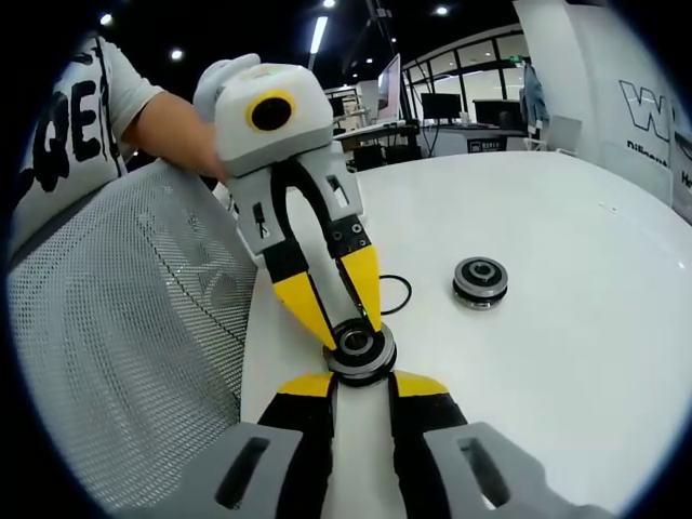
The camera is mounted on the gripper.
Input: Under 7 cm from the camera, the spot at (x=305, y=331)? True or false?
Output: False.
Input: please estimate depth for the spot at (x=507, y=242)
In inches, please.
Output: 7.9 in.
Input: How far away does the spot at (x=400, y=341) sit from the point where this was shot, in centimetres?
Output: 14.2 cm.
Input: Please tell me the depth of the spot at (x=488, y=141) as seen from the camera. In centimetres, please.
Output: 163.3 cm.
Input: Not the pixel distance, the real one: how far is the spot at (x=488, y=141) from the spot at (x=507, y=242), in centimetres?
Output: 210.9 cm.
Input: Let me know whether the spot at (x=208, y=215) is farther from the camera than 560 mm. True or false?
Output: False.
